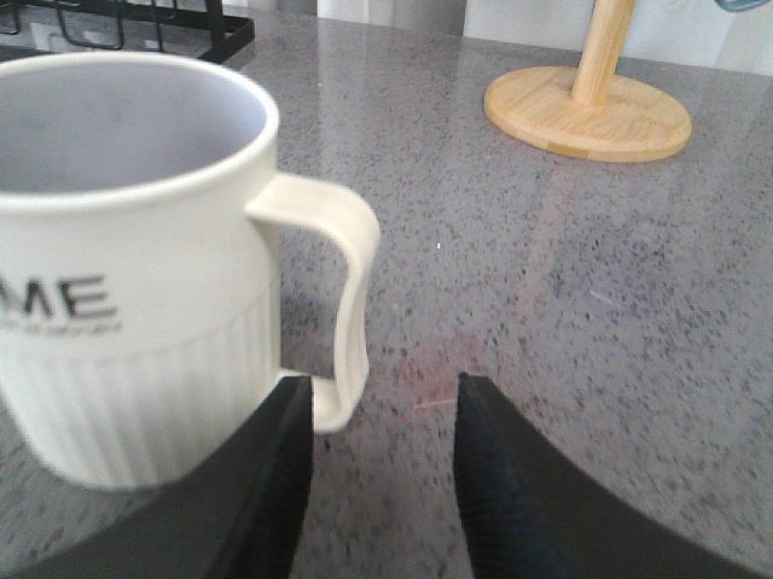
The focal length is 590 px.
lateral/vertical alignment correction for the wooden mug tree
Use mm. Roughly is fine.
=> Right 126mm and up 35mm
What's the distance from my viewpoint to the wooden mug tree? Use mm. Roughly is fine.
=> 384mm
